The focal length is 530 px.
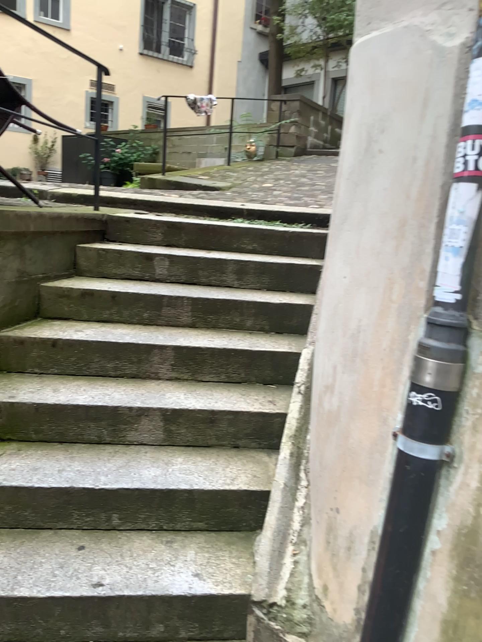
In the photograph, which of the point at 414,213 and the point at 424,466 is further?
the point at 414,213

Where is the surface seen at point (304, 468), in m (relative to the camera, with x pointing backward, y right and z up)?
(-1.90, 0.23, -0.55)

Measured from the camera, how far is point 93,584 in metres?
1.69

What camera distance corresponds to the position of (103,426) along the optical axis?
7.32 ft

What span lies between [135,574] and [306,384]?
887 mm

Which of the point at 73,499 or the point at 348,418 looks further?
the point at 73,499

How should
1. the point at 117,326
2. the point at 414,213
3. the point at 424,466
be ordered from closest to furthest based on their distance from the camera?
the point at 424,466 < the point at 414,213 < the point at 117,326

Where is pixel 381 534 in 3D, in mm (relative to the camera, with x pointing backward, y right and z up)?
(-1344, 357, -556)

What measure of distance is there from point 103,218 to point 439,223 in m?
2.45

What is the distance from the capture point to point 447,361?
126cm

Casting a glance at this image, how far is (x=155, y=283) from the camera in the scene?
9.89 feet

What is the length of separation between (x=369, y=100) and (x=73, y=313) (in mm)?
1830

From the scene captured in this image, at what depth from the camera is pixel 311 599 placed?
1624 millimetres

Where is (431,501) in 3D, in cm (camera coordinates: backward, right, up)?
(-133, 48, -47)

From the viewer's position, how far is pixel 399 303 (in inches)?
55.6

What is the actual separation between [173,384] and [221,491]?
0.64 metres

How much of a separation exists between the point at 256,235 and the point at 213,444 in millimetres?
1675

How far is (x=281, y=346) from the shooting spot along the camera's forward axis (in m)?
2.67

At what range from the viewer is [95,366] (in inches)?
99.5

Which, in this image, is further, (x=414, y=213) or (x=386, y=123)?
(x=386, y=123)

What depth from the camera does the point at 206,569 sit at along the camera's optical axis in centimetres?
179

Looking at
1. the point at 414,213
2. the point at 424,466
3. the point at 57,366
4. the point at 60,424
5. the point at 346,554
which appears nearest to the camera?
the point at 424,466

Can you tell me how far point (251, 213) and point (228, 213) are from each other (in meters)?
0.16
